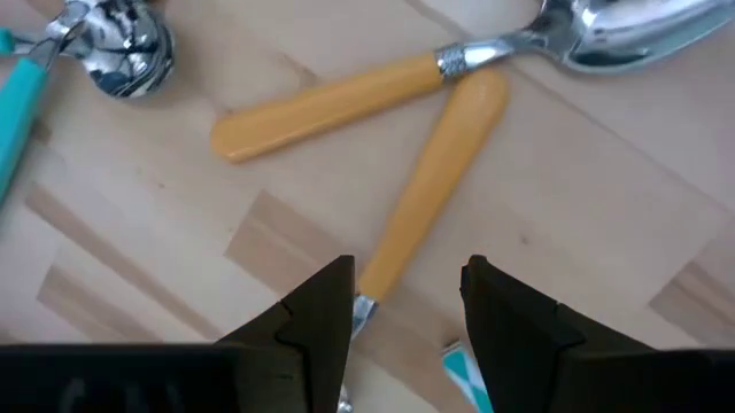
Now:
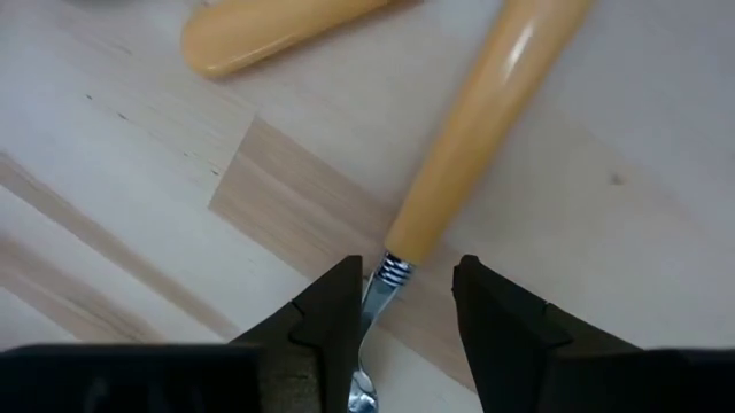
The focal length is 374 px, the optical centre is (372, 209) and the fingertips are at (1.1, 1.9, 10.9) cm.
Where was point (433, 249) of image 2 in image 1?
[396, 288]
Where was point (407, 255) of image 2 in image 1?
[374, 294]
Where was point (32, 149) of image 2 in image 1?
[90, 207]
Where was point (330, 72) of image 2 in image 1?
[319, 160]
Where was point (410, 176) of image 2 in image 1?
[377, 235]
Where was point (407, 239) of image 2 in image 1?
[376, 278]
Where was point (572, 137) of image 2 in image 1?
[493, 208]
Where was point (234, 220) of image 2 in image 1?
[244, 265]
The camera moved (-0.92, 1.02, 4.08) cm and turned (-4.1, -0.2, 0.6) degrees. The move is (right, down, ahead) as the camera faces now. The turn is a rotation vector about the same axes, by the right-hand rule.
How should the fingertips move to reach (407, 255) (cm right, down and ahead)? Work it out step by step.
In image 1: (374, 294)
Lens distortion: small
With the camera's turn undone = (374, 294) rotated by (4.1, 0.2, -0.6) degrees = (376, 266)
Parallax in x = 376 - 407 = -31 px
Pixels from centre = 376 - 372 = 4 px
Depth = (focal length × move right - pixels from centre × move ahead) / parallax = (374 × (-0.92) - 4 × 4.08) / (-31) = (-344.08 - 16.32) / (-31) = -360.4 / (-31) = 11.6 cm
Right of the camera = (x - centre x) × depth / focal length = (407 - 372) × 11.6 / 374 = 1.1 cm
Down from the camera = (y - centre y) × depth / focal length = (255 - 209) × 11.6 / 374 = 1.4 cm
From the fingertips = (right, down, depth) - fingertips = (1.1, 1.4, 11.6) - (1.1, 1.9, 10.9) = (0.0, -0.5, 0.7) cm
If I closed now, would that point be between the fingertips? maybe
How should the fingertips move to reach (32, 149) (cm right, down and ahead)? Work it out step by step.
In image 1: (90, 207)
Lens distortion: small
With the camera's turn undone = (90, 207) rotated by (4.1, 0.2, -0.6) degrees = (91, 183)
Parallax in x = 91 - 32 = 59 px
Pixels from centre = 91 - 372 = -281 px
Depth = (focal length × move right - pixels from centre × move ahead) / parallax = (374 × (-0.92) - (-281) × 4.08) / 59 = (-344.08 - (-1146.48)) / 59 = 802.4 / 59 = 13.6 cm
Right of the camera = (x - centre x) × depth / focal length = (32 - 372) × 13.6 / 374 = -12.4 cm
Down from the camera = (y - centre y) × depth / focal length = (149 - 209) × 13.6 / 374 = -2.2 cm
From the fingertips = (right, down, depth) - fingertips = (-12.4, -2.2, 13.6) - (1.1, 1.9, 10.9) = (-13.5, -4.1, 2.7) cm
If I closed now, would that point be between the fingertips? no
